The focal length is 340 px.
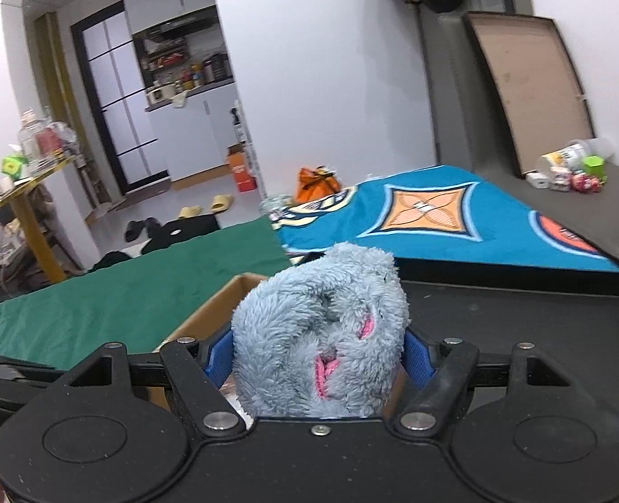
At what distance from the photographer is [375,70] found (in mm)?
1380

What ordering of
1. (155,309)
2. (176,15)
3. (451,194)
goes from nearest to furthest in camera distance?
(155,309) → (451,194) → (176,15)

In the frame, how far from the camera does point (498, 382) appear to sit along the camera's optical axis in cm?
8.1

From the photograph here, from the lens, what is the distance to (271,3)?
1163 millimetres

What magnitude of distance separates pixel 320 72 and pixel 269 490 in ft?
5.115

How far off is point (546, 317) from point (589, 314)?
52 mm

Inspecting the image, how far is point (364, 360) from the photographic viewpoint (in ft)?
0.340

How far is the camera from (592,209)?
0.447 meters

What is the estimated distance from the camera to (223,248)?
0.596m

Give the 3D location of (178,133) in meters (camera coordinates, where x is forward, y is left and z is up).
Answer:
(2.417, 1.053, 0.934)

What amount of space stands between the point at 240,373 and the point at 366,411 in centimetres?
4.5

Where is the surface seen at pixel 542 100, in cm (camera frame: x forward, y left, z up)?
(61.8, -57.1, 37.0)

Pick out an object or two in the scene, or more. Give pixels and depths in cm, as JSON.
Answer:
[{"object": "fluffy blue plush toy", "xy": [319, 333], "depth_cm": 11.2}, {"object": "black tray", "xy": [537, 310], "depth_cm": 28.6}]

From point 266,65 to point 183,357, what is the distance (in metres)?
1.496

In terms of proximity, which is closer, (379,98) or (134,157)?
(379,98)

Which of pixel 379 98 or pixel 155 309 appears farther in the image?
pixel 379 98

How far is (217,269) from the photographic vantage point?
54.0 cm

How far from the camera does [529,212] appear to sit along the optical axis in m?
0.433
